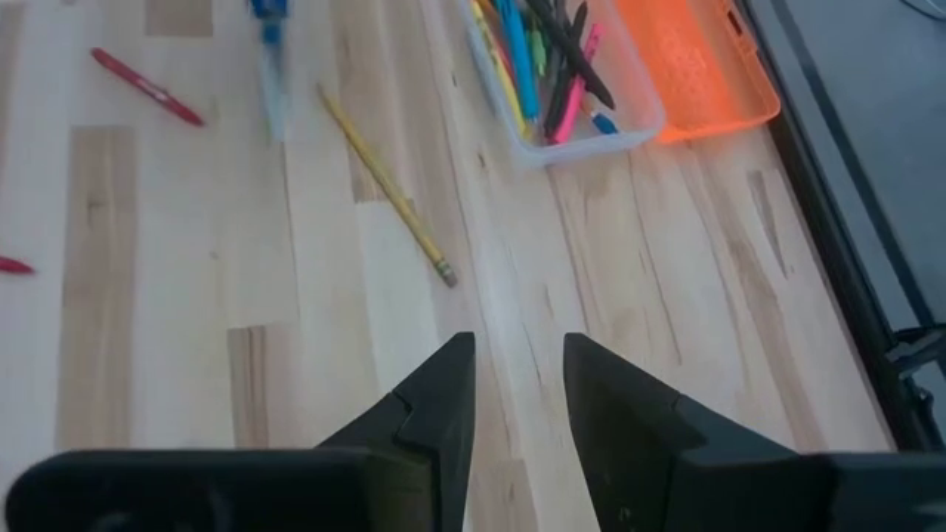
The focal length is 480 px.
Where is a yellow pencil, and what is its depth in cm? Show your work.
Position in the image: (359, 145)
Endpoints: (320, 85), (455, 285)
Size in pixels = √((455 - 320)² + (285 - 85)²) = 241 px
Physical size ≈ 18.7 cm
Distance from the camera = focal length × physical size / size in pixels = 480 × 18.7 / 241 = 37.2 cm
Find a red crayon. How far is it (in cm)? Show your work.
Position in the image: (120, 68)
Endpoints: (92, 49), (203, 125)
Size in pixels = √((203 - 92)² + (125 - 49)²) = 135 px
Physical size ≈ 9.4 cm
Distance from the camera = focal length × physical size / size in pixels = 480 × 9.4 / 135 = 33.4 cm
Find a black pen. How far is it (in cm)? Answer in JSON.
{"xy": [569, 49], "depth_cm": 40.5}
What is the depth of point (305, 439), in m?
0.291
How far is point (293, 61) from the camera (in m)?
0.370
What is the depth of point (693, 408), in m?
0.070
